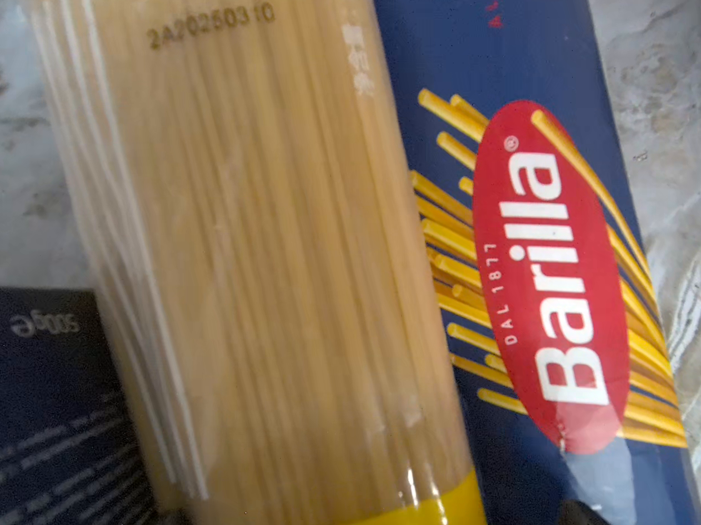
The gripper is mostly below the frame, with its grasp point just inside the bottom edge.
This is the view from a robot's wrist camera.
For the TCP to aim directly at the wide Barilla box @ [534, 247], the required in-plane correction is 4 centimetres to the right and 6 centimetres up.
